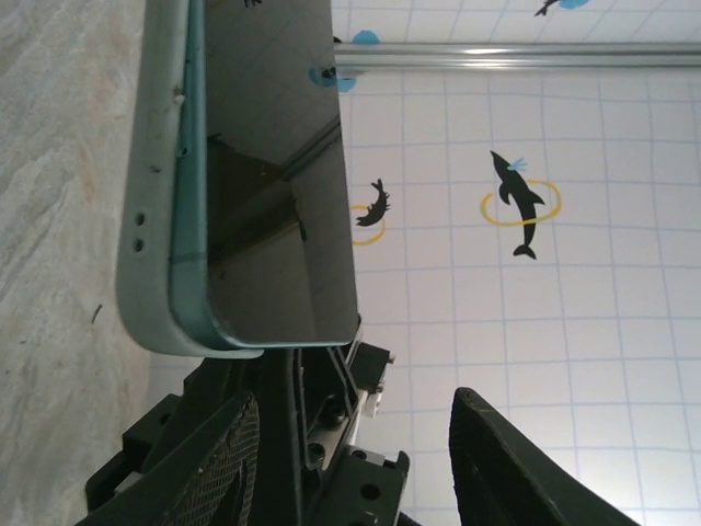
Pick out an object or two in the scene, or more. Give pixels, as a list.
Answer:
- phone (274,163)

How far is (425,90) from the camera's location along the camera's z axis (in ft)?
2.41

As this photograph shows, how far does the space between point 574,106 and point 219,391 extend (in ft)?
2.65

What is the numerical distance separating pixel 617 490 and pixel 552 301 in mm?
294

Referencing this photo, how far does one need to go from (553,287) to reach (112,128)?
2.162 feet

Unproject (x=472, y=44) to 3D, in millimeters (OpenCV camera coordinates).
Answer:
(207, -370, 714)

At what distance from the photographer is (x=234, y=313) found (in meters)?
0.08

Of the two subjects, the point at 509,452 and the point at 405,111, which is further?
the point at 405,111

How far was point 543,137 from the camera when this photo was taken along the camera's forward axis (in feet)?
2.38

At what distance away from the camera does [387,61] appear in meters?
0.72

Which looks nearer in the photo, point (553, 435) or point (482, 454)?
point (482, 454)

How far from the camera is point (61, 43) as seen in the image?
1.302ft

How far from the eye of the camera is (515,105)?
2.404 ft

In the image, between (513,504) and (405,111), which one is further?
(405,111)

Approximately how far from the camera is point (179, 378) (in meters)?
0.64

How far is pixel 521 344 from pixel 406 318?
18.5 cm

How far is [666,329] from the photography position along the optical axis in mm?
678

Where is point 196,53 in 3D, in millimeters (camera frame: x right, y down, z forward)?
(-28, -39, 79)
